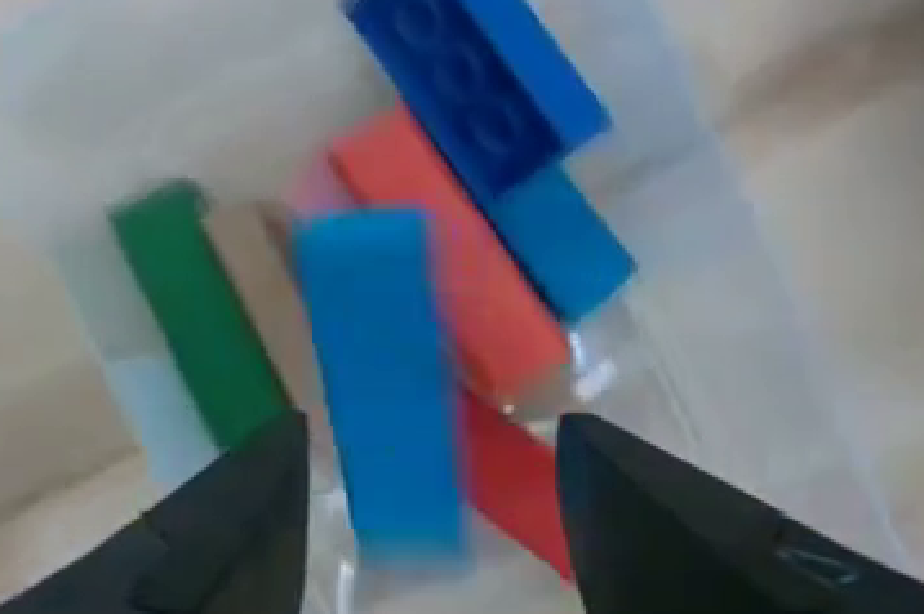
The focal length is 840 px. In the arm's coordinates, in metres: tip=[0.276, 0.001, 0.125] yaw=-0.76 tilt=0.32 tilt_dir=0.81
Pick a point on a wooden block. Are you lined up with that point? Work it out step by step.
Wooden block: pixel (504, 331)
Spot straight below the gripper: (398, 351)
Offset right in the image ~ 0.026 m
Offset up in the image ~ 0.008 m
Image right, in the arm's axes = (cos(yaw), sin(yaw)) = (cos(-0.76), sin(-0.76)) = (0.725, -0.689)
Image up, in the arm's axes = (-sin(yaw), cos(yaw)) = (0.689, 0.725)
Move = offset right * image right + offset up * image up = 0.026 * (0.725, -0.689) + 0.008 * (0.689, 0.725) = (0.024, -0.012) m
Goal = tip + move = (0.276, 0.001) + (0.024, -0.012) = (0.300, -0.011) m
Distance to move = sqrt(0.024**2 + (-0.012)**2) = 0.027 m
Lined up (within 0.02 m)? 0.027 >= 0.02, so no
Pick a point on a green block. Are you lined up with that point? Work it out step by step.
Green block: pixel (218, 354)
Spot straight below the gripper: (398, 351)
Offset right in the image ~ -0.049 m
Offset up in the image ~ 0.001 m
Image right, in the arm's axes = (cos(yaw), sin(yaw)) = (cos(-0.76), sin(-0.76)) = (0.725, -0.689)
Image up, in the arm's axes = (-sin(yaw), cos(yaw)) = (0.689, 0.725)
Move = offset right * image right + offset up * image up = -0.049 * (0.725, -0.689) + 0.001 * (0.689, 0.725) = (-0.035, 0.034) m
Goal = tip + move = (0.276, 0.001) + (-0.035, 0.034) = (0.241, 0.035) m
Distance to move = sqrt((-0.035)**2 + 0.034**2) = 0.049 m
Lined up (within 0.02 m)? 0.049 >= 0.02, so no
